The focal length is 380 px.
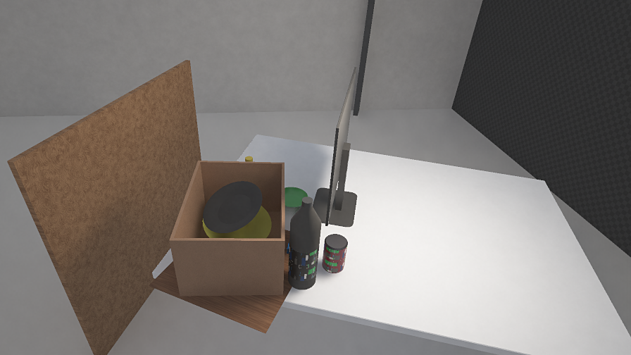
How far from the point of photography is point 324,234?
1.368m

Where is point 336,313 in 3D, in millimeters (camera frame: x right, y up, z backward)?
(60, -396, -1095)

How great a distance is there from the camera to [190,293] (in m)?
1.098

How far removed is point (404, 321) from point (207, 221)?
2.257 ft

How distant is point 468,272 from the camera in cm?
126.1

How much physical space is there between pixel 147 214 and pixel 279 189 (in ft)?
2.327

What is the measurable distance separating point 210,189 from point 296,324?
811 millimetres

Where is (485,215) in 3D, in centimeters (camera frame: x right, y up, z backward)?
(69.0, -15.3, -153.0)

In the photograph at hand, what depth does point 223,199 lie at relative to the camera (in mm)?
1306

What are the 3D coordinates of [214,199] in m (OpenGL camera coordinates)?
(-0.350, -0.077, -1.304)

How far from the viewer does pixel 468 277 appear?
1.240 meters

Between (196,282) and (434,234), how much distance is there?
33.57 inches

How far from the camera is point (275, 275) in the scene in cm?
108.2

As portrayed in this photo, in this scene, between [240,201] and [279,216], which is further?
[279,216]

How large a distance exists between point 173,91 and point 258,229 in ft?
2.849

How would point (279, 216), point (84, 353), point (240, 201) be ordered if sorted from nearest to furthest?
point (240, 201) < point (279, 216) < point (84, 353)

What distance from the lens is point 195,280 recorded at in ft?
3.511

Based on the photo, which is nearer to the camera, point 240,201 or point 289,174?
point 240,201

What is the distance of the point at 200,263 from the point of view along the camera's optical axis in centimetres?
103.3

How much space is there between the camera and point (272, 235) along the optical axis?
1338 mm

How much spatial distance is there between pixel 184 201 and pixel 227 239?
21.8cm

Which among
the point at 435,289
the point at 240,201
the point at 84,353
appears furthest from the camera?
the point at 84,353
